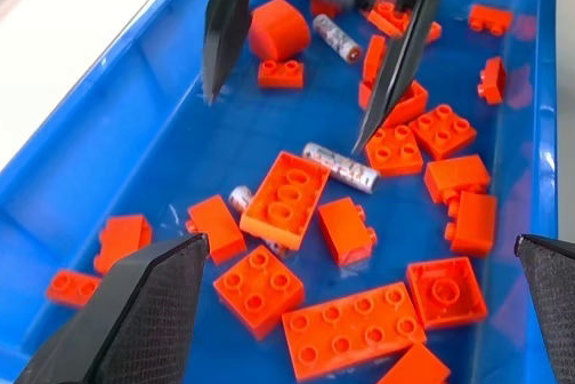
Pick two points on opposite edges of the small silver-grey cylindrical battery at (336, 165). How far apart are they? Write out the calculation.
Actual span ≈ 4.6 cm
Opposite edges: (303, 151), (374, 183)
Span in pixels = √((374 - 303)² + (183 - 151)²) = 78 px
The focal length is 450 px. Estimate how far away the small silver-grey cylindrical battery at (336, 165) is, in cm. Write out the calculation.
Depth = focal length · actual span / span in pixels = 450 · 4.6 / 78 = 26.5 cm
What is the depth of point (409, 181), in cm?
25.5
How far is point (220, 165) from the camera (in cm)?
26.7
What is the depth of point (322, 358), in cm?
18.7
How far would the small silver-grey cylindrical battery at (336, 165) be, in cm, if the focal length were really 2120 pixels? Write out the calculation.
Depth = focal length · actual span / span in pixels = 2120 · 4.6 / 78 = 125.0 cm
